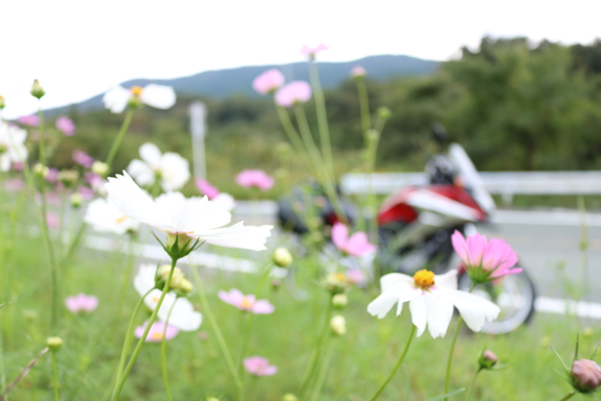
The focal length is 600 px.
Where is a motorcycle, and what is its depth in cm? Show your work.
Location: (431, 230)
Edges: (296, 192), (532, 282)
Size in the image = √((532 − 296)² + (282 − 192)²) = 253 px
Physical size ≈ 188.5 cm
Distance from the camera = focal length × physical size / size in the image = 600 × 188.5 / 253 = 447.0 cm
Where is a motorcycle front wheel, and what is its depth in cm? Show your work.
Location: (506, 300)
Edges: (457, 277), (533, 312)
Size in the image = √((533 − 457)² + (312 − 277)²) = 84 px
Physical size ≈ 56.9 cm
Distance from the camera = focal length × physical size / size in the image = 600 × 56.9 / 84 = 406.4 cm
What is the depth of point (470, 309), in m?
1.59
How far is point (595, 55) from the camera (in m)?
2.66
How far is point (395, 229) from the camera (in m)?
4.68
